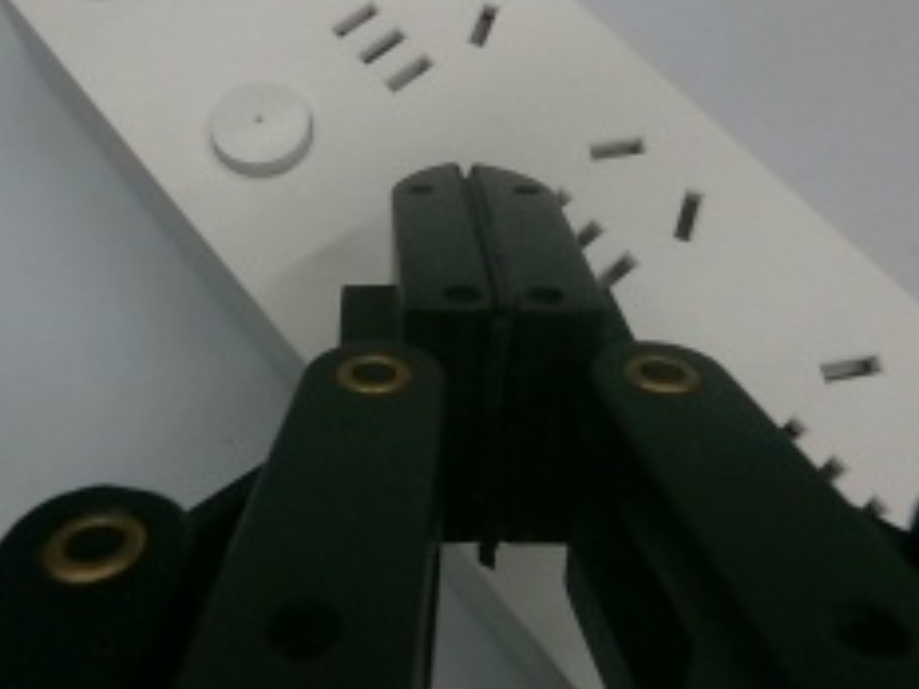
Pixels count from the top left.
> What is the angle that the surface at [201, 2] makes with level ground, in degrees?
2
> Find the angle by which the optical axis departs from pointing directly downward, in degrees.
19
